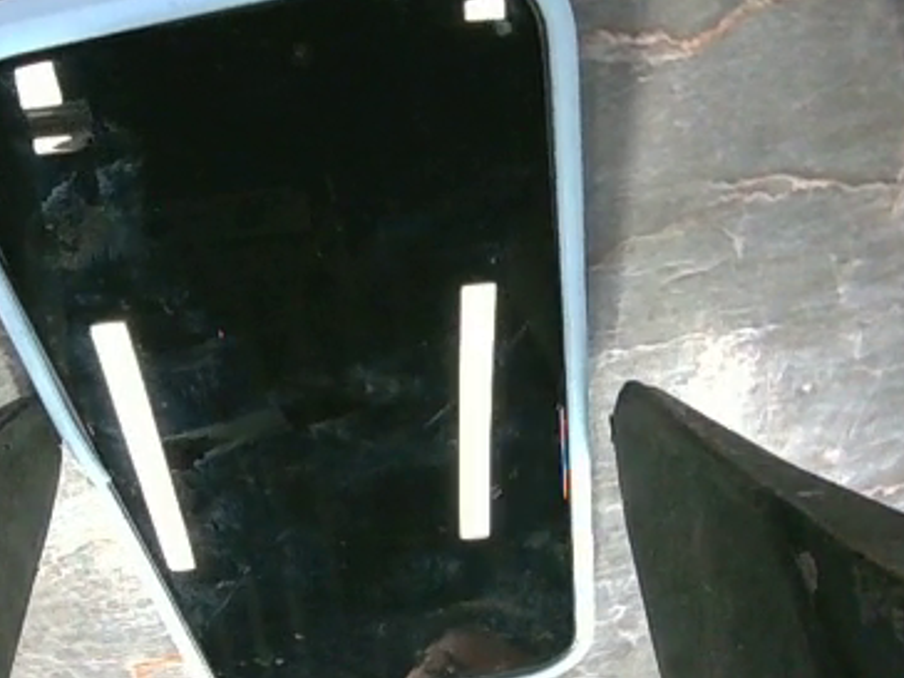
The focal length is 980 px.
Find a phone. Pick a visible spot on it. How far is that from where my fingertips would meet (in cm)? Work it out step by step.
Where the fingertips would meet: at (333, 416), depth ~ 14.9 cm
Phone: at (284, 329), depth ~ 13.1 cm
Forward = object depth - fingertip depth = 13.1 - 14.9 = -1.8 cm
Right of the fingertips ~ -0.6 cm
Down from the fingertips ~ -1.4 cm
Total distance = sqrt(forward**2 + right**2 + down**2) = sqrt((-1.8)**2 + (-0.6)**2 + (-1.4)**2) = 2.4 cm
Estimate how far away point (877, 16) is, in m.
0.124
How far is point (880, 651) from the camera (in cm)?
7.5
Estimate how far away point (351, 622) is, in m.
0.176
